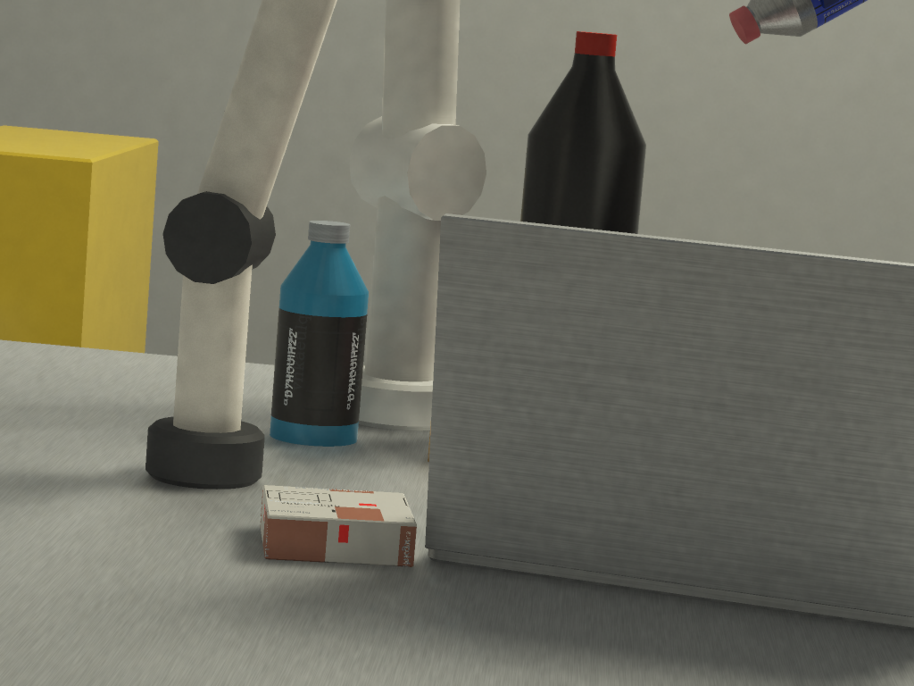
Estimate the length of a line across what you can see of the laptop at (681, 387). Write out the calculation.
Physical size: about 21.0 cm
Endpoints: (659, 593), (697, 240)
Apparent size = sqrt((697 - 659)^2 + (593 - 240)^2) = 355 px
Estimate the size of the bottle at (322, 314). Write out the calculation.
Physical size: about 16.2 cm
Endpoints: (313, 444), (329, 221)
Apparent size = sqrt((329 - 313)^2 + (444 - 221)^2) = 224 px
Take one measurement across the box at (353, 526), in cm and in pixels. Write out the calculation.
Physical size: about 9.0 cm
Endpoints: (261, 521), (416, 530)
Apparent size = sqrt((416 - 261)^2 + (530 - 521)^2) = 155 px
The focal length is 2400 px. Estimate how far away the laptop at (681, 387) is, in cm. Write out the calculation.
Depth = focal length * physical size / apparent size = 2400 * 21.0 / 355 = 142.0 cm
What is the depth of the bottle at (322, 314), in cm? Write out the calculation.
Depth = focal length * physical size / apparent size = 2400 * 16.2 / 224 = 173.6 cm
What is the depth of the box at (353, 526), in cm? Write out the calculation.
Depth = focal length * physical size / apparent size = 2400 * 9.0 / 155 = 139.4 cm
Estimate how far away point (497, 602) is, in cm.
134.1
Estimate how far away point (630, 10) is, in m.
4.995
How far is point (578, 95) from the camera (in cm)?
175.1
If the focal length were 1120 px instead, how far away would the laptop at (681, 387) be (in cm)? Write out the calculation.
Depth = focal length * physical size / apparent size = 1120 * 21.0 / 355 = 66.3 cm
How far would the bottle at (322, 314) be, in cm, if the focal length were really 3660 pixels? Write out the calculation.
Depth = focal length * physical size / apparent size = 3660 * 16.2 / 224 = 264.7 cm
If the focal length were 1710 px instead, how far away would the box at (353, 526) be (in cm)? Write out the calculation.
Depth = focal length * physical size / apparent size = 1710 * 9.0 / 155 = 99.3 cm
